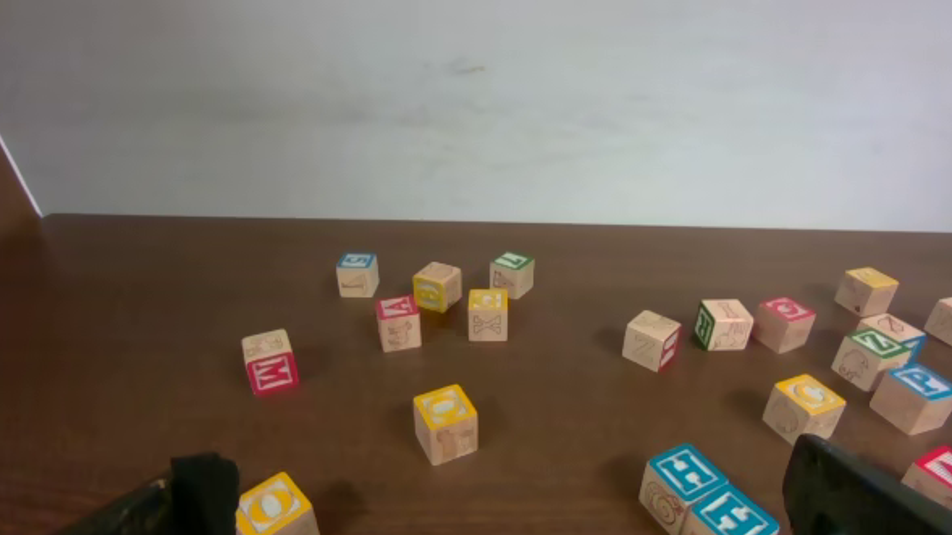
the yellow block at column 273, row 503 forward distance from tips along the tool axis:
4.4 inches
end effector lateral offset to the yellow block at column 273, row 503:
4.2 inches to the left
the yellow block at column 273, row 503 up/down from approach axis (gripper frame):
5.1 inches down
